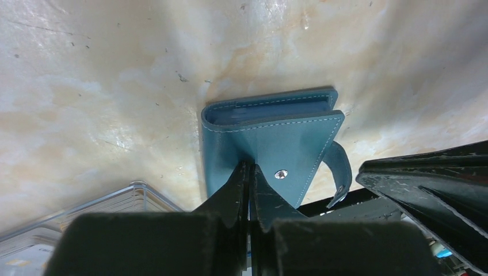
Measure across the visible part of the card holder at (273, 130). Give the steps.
Actual size ≈ 8.7 cm
Edges: (203, 162), (340, 145)
Size in pixels = √((340 - 203)² + (162 - 145)²) = 138 px
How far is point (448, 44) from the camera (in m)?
0.14
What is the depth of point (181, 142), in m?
0.14
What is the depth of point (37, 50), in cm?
8.7
